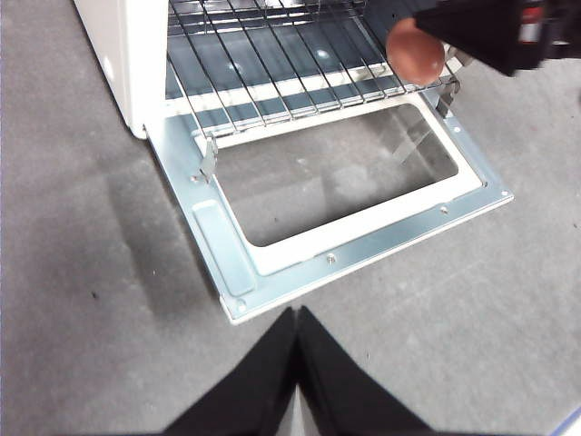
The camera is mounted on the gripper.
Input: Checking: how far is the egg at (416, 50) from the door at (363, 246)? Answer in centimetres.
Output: About 15.6 cm apart.
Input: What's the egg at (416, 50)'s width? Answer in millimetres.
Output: It measures about 52 mm.
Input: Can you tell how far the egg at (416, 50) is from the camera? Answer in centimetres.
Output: Maybe 31.6 cm.
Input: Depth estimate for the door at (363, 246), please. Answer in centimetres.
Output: About 33.0 cm from the camera.
